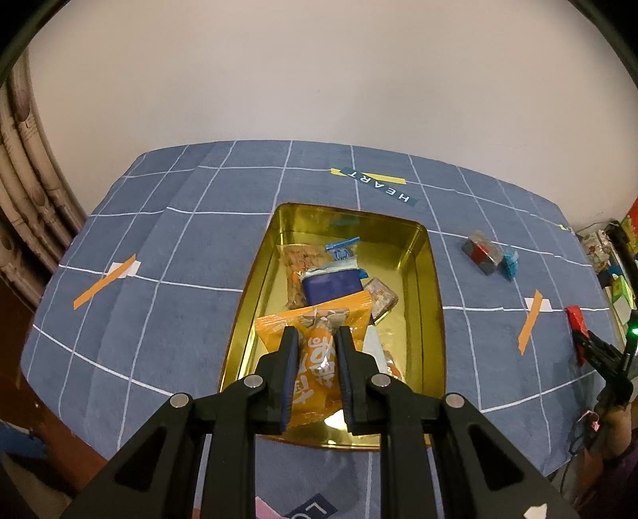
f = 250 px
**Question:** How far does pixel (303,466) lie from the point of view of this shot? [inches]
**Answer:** 6.4 in

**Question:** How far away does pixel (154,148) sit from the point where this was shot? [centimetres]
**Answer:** 46.6 cm

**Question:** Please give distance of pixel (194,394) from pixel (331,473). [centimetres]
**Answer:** 14.6 cm

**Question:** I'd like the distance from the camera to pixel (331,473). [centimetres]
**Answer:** 15.9 cm

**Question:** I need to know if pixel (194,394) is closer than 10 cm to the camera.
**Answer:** nope

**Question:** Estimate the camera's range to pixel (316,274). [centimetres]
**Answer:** 23.3 cm

